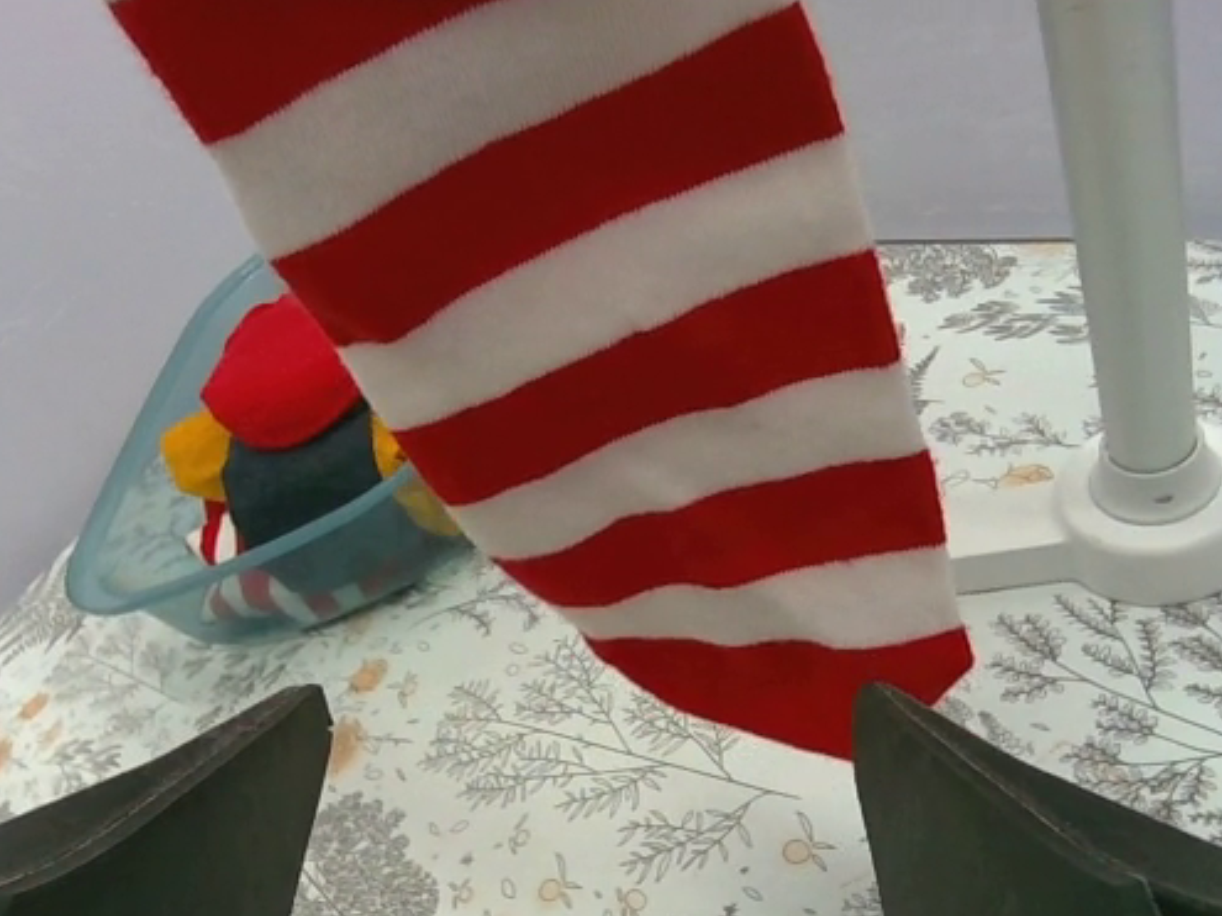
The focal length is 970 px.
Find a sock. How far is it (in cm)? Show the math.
Location: (564, 216)
Opposite edges: (389, 422), (844, 135)
Apparent size = √((844 − 389)² + (422 − 135)²) = 538 px
True size ≈ 7.4 cm
Depth = focal length × true size ÷ apparent size = 970 × 7.4 ÷ 538 = 13.3 cm
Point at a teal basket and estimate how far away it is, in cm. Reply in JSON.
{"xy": [361, 551], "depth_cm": 44.2}
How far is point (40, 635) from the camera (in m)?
0.650
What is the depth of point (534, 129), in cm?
12.0
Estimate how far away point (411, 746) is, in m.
0.413
